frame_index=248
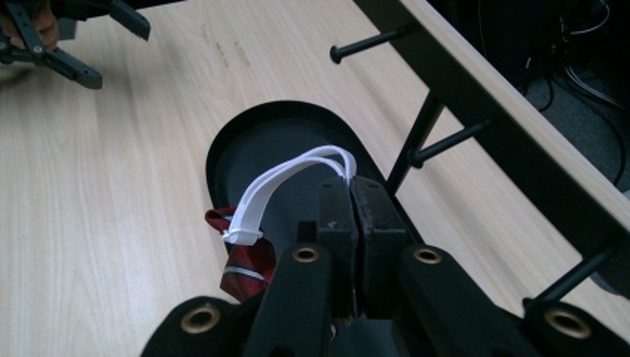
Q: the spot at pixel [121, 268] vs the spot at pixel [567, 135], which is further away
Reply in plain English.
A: The spot at pixel [567, 135] is the farther one.
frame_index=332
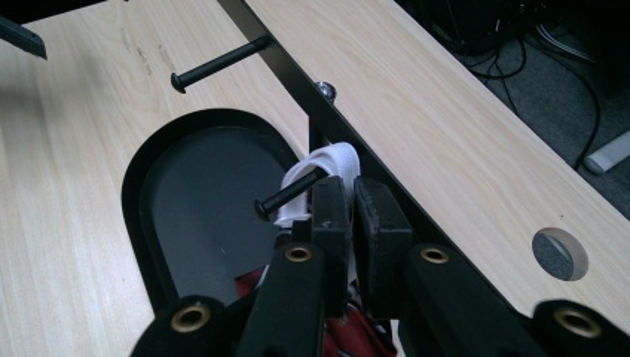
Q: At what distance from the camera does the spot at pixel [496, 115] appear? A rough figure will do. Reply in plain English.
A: Around 14 in.
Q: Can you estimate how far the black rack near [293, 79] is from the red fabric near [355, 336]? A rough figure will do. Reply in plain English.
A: It comes to 8 in.
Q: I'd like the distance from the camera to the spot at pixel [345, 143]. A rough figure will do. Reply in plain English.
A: The camera is 4 in from the spot at pixel [345, 143].
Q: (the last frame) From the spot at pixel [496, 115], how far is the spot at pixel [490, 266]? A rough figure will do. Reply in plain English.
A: Somewhere around 7 in.
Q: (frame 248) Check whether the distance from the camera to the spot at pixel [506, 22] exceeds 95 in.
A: no
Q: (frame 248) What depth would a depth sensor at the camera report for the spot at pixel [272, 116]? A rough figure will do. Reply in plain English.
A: About 14 in from the camera.
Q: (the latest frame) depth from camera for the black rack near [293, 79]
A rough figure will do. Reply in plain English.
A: 5 in, roughly.
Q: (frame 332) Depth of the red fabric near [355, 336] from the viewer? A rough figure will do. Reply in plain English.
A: That's 9 in.
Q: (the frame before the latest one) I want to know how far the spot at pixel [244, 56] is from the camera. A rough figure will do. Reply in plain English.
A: Approximately 17 in.
